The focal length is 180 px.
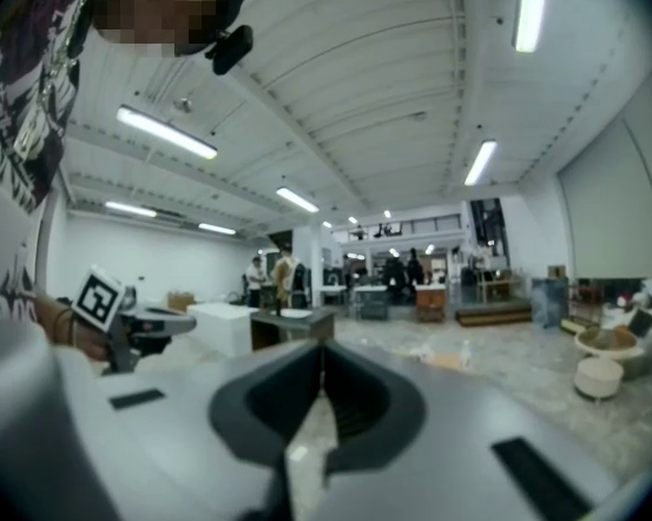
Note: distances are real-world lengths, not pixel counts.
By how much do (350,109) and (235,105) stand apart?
1.25 m

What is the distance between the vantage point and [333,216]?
15.966 feet

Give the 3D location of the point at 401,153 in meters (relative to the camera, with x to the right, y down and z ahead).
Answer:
(1.166, -1.628, 2.348)

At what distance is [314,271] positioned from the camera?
4.94m

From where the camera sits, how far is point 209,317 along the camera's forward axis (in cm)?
239.5

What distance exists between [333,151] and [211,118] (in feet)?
5.43

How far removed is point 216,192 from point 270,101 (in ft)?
8.67

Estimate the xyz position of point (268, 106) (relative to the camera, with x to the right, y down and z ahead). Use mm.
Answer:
(-544, -1461, 1305)

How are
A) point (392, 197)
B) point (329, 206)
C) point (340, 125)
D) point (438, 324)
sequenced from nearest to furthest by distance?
point (340, 125), point (438, 324), point (392, 197), point (329, 206)

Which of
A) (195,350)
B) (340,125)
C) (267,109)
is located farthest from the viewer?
(195,350)

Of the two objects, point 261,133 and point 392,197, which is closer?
point 261,133

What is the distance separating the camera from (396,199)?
4.01 metres

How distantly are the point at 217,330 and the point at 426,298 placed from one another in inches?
152.69

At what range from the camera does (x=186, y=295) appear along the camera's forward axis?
425.1cm

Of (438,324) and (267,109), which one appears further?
(438,324)

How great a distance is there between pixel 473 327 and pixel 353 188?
357.1cm

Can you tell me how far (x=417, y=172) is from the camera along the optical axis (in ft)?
9.36

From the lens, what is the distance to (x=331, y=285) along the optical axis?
4.80 meters

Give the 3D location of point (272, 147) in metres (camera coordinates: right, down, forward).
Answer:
(-0.739, -1.576, 2.158)

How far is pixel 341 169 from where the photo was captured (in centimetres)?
279.4

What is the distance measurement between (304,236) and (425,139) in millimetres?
4193

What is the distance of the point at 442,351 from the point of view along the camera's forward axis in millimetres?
2065

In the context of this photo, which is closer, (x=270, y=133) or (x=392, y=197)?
(x=270, y=133)
